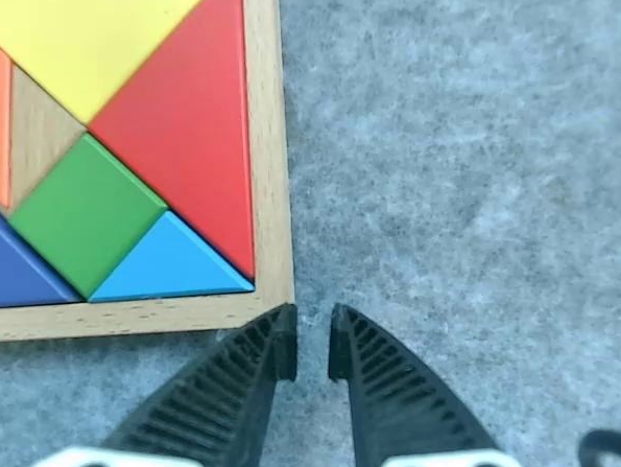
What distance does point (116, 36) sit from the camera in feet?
0.477

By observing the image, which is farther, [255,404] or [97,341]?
[97,341]

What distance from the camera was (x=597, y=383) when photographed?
0.419 ft

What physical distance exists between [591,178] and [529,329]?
0.153ft

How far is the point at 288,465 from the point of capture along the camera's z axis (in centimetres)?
13.5

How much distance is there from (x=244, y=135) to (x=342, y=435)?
0.296ft

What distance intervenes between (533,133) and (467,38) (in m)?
0.036

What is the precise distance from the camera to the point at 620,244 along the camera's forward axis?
0.427 feet

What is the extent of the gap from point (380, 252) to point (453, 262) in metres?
0.021

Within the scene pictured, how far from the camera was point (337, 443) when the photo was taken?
5.28 inches

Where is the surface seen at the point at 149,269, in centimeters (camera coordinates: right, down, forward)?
(-4.7, 1.0, 13.9)

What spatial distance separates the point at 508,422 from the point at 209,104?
0.124 meters

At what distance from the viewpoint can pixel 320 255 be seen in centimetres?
14.2

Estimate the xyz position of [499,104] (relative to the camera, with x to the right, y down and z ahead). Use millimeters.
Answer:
(56, -38, 139)

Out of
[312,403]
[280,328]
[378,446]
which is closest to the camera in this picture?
[378,446]

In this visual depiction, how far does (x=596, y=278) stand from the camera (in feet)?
0.428

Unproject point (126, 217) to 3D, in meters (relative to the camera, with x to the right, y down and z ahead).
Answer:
(-0.052, -0.004, 0.136)

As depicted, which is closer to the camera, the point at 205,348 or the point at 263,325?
the point at 263,325

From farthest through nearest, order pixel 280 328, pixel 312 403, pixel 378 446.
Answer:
pixel 312 403 > pixel 280 328 > pixel 378 446

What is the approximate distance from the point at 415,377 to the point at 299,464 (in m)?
0.058

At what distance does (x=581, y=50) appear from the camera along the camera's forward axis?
0.137 meters

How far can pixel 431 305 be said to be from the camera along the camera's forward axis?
0.136 meters
